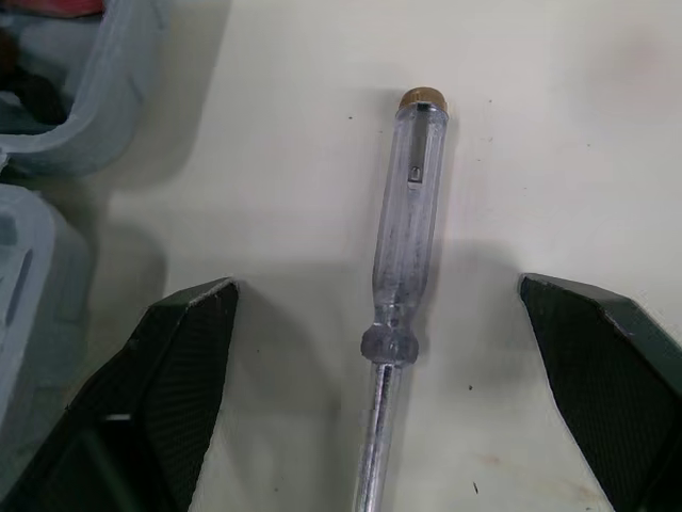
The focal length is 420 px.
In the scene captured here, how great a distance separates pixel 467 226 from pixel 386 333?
0.118 ft

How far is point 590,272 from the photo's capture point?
0.103 m

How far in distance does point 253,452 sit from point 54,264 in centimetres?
5.8

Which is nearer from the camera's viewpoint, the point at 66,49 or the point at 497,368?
the point at 497,368

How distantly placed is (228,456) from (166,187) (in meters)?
0.069

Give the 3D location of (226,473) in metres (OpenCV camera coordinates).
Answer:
(-0.027, 0.049, 0.093)

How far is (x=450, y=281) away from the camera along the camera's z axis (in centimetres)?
10.3

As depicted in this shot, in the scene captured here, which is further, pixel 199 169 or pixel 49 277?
pixel 199 169

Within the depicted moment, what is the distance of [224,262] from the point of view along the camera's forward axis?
0.105 metres

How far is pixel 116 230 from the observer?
4.19 inches

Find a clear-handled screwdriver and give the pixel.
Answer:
(410, 234)

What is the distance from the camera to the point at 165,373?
0.204 ft

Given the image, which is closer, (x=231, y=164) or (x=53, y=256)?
(x=53, y=256)

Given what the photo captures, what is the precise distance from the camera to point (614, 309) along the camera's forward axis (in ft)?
0.232

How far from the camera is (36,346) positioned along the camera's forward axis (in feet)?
0.260

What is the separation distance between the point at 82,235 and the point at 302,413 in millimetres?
71

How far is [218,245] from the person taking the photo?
0.106 meters

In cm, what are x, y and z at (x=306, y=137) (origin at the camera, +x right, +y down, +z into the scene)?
(-1.1, -3.2, 11.4)
